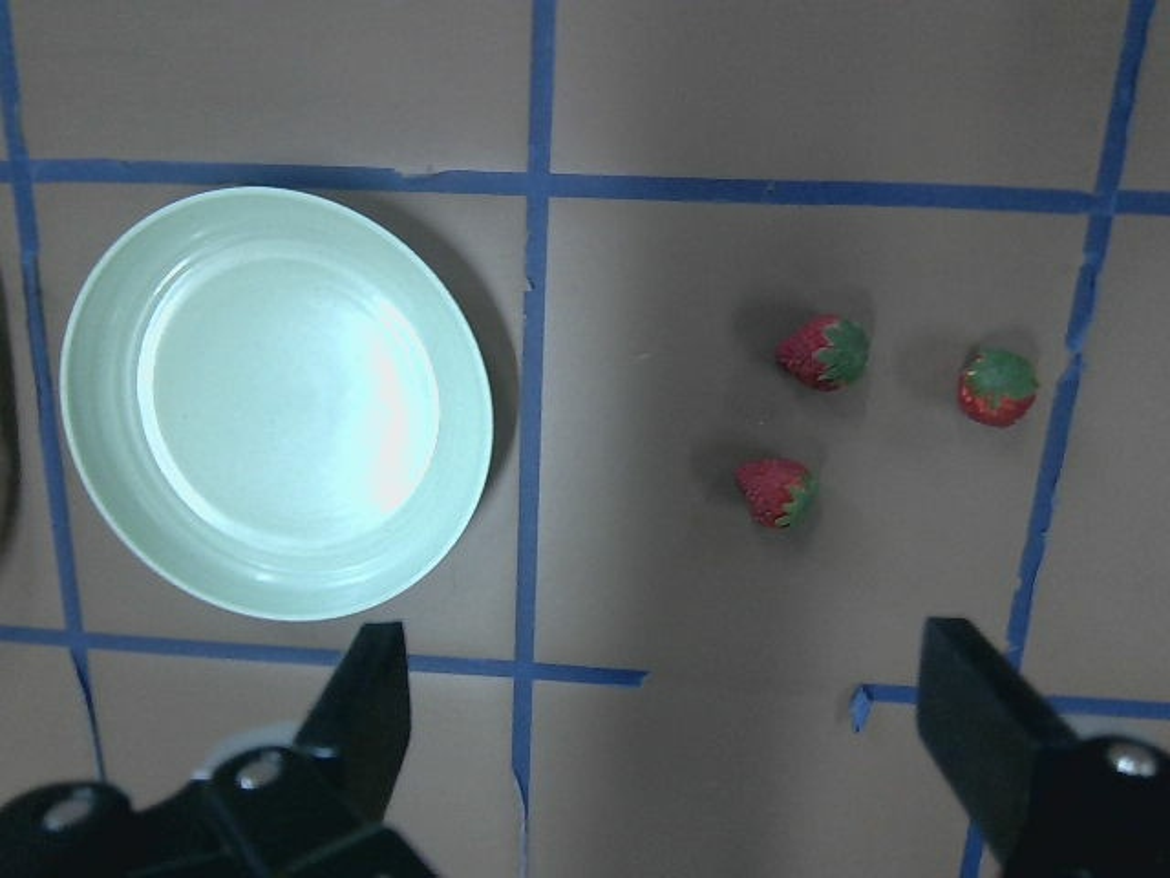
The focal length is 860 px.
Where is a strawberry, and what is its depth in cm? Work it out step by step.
Location: (777, 485)
Edges: (744, 493), (814, 493)
Span in pixels = 814 − 744 = 70 px
True span ≈ 3.0 cm
Distance from the camera = focal length × true span ÷ span in pixels = 860 × 3.0 ÷ 70 = 36.9 cm
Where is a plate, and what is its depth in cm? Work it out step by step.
Location: (278, 401)
Edges: (115, 243), (435, 564)
Span in pixels = √((435 − 115)² + (564 − 243)²) = 453 px
True span ≈ 19.5 cm
Distance from the camera = focal length × true span ÷ span in pixels = 860 × 19.5 ÷ 453 = 37.0 cm
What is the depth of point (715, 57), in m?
0.350
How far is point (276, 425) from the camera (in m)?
0.398
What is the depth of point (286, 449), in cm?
40.2
